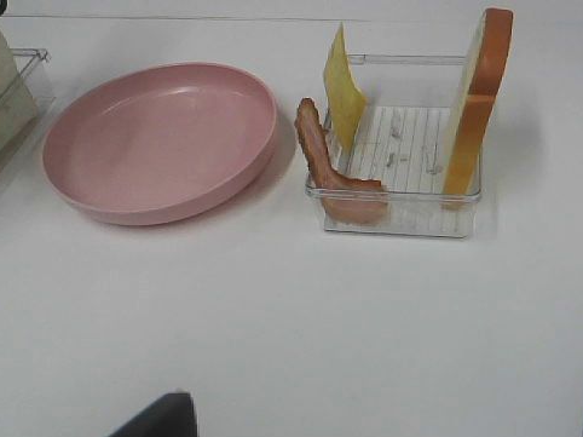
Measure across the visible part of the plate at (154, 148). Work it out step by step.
Real span: about 20.0 cm
Edges: (51, 181), (276, 106)
Apparent span = sqrt((276 - 51)^2 + (181 - 106)^2) = 237 px
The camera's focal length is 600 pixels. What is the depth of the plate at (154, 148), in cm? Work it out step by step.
Depth = focal length * real span / apparent span = 600 * 20.0 / 237 = 50.6 cm
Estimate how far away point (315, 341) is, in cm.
42.1
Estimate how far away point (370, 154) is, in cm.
54.9
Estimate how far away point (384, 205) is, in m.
0.457
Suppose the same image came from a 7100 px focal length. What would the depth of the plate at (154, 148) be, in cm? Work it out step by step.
Depth = focal length * real span / apparent span = 7100 * 20.0 / 237 = 599.2 cm
